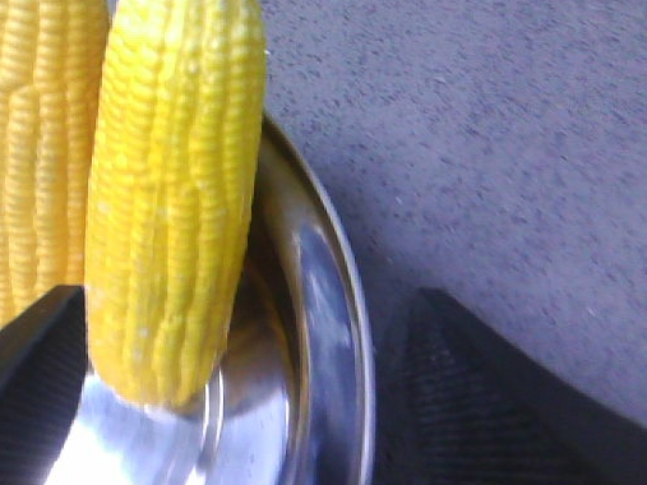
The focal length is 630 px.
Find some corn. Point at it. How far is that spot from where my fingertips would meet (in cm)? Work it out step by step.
Where the fingertips would meet: at (252, 335), depth: about 12.0 cm
Corn: at (176, 149), depth: about 16.4 cm
Forward = object depth - fingertip depth = 16.4 - 12.0 = 4.4 cm
Right of the fingertips: about -2.0 cm
Down from the fingertips: about -3.7 cm
Straight-line distance = sqrt(forward^2 + right^2 + down^2) = sqrt(4.4^2 + (-2.0)^2 + (-3.7)^2) = 6.1 cm
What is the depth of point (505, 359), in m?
0.092
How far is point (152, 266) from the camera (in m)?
0.185
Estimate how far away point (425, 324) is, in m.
0.109
